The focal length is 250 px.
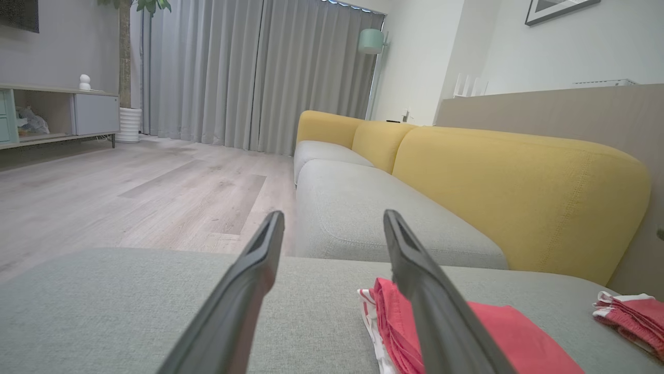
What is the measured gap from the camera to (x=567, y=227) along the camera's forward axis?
63.3cm

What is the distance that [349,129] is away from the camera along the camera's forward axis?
2.758m

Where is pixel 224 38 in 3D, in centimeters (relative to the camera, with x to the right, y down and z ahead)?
(-132.6, -198.2, 309.3)

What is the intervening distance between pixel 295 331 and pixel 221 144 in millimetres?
3619

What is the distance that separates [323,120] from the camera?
9.027ft

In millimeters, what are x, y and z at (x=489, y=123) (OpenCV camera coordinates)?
(835, -393, 1322)

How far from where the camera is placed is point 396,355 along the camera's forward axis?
0.215 m

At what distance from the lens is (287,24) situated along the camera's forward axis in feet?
10.328

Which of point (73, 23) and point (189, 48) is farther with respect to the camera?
point (189, 48)

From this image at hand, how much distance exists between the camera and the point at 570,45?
1172mm

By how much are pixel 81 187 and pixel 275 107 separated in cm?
243.5

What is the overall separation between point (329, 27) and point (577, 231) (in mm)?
3528

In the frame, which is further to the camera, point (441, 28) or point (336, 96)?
point (336, 96)

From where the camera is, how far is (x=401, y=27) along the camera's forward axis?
2707 mm

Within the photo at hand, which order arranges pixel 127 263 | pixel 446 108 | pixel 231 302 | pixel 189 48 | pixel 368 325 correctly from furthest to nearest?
pixel 189 48, pixel 446 108, pixel 127 263, pixel 368 325, pixel 231 302

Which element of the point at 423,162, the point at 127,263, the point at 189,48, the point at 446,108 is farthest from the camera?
the point at 189,48

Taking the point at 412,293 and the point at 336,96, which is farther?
the point at 336,96

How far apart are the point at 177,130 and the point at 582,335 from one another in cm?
397.4

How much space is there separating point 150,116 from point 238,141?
3.739ft

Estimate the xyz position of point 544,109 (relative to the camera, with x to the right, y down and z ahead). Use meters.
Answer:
(0.889, -0.371, 1.024)

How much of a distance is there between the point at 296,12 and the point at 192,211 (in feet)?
9.849

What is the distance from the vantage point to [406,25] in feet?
8.425

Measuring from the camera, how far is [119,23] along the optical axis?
235.4cm
